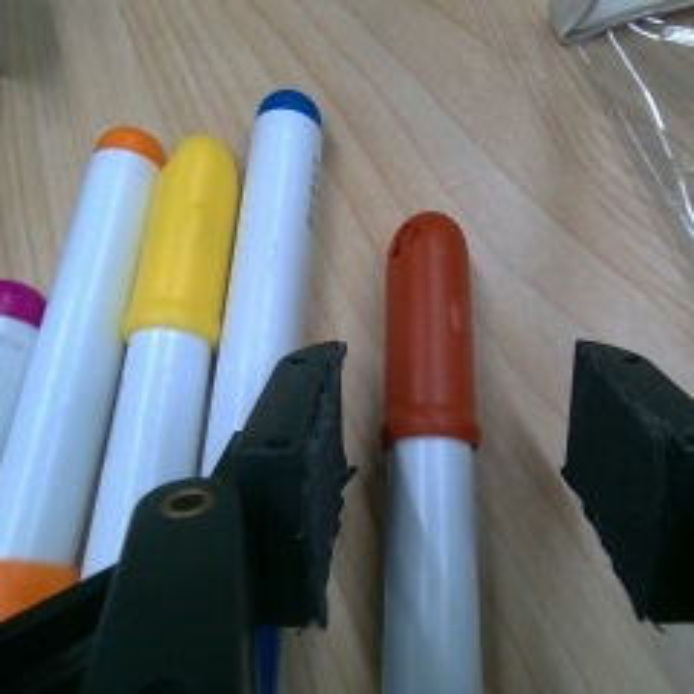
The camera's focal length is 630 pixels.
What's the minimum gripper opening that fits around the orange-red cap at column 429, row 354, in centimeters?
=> 1.4 cm
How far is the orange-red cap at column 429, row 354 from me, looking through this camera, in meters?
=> 0.109 m
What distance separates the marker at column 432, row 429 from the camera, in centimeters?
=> 10.3 cm
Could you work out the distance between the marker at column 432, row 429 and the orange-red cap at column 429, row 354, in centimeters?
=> 1.4 cm
